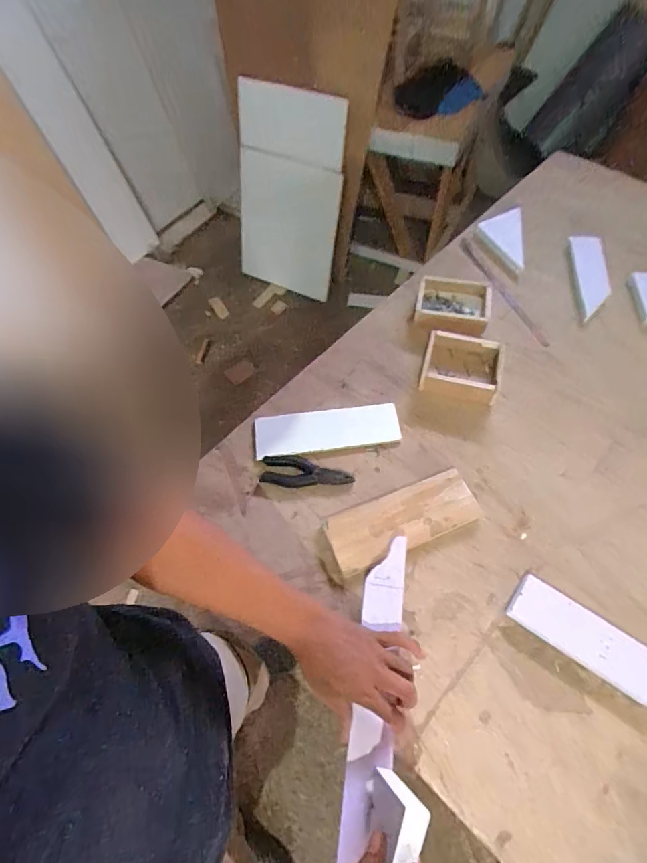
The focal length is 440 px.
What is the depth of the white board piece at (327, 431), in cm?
73.0
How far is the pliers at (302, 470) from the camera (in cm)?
69.5
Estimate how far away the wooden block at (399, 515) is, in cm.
63.9
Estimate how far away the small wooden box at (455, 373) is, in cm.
74.6
